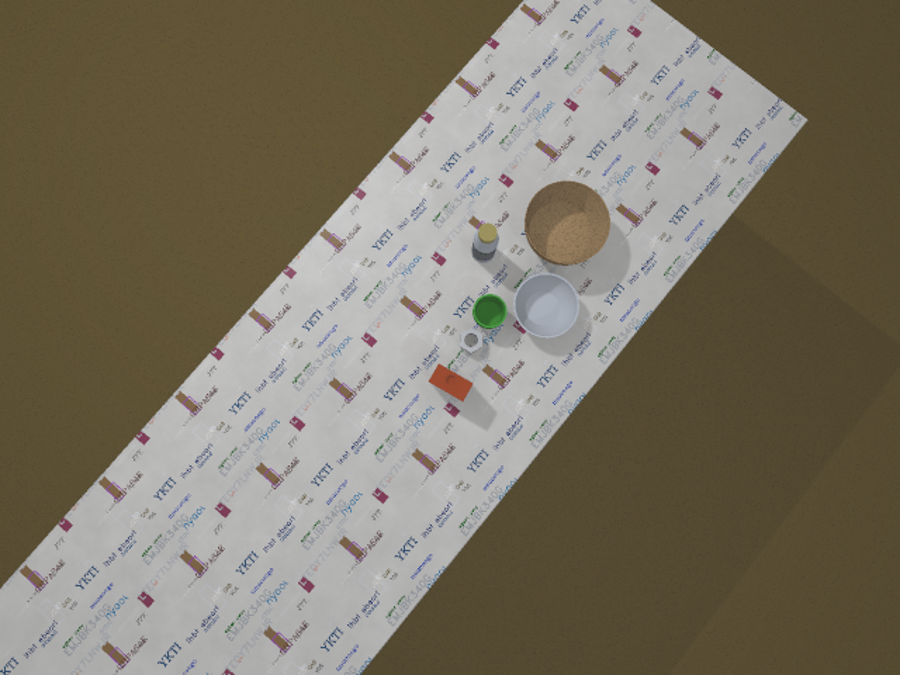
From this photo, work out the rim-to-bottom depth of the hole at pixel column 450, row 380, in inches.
0.2
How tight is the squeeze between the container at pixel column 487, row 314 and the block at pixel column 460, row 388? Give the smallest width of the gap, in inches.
3.7
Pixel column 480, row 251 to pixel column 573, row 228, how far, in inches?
7.7
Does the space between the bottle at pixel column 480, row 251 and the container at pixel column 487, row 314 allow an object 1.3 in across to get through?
yes
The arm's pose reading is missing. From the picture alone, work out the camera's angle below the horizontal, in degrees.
84
